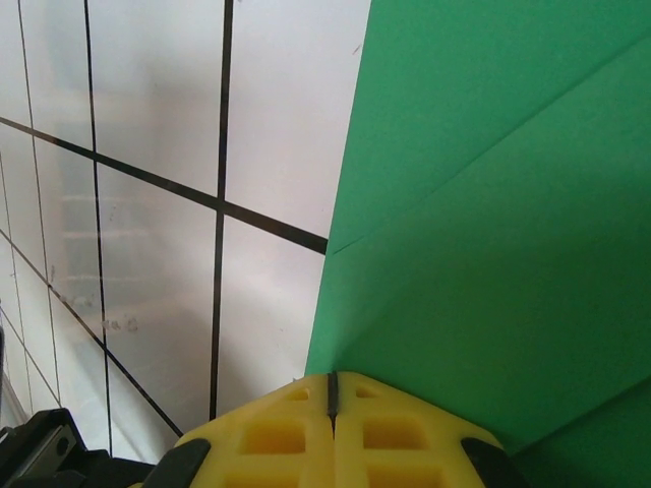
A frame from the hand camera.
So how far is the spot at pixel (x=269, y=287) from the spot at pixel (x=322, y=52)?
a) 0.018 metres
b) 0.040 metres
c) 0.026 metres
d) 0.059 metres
d)

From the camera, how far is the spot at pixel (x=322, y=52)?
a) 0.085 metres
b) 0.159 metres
a)

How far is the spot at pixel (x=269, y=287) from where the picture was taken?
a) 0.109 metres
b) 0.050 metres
a)

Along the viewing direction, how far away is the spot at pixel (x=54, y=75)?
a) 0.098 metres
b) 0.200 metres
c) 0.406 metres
b)

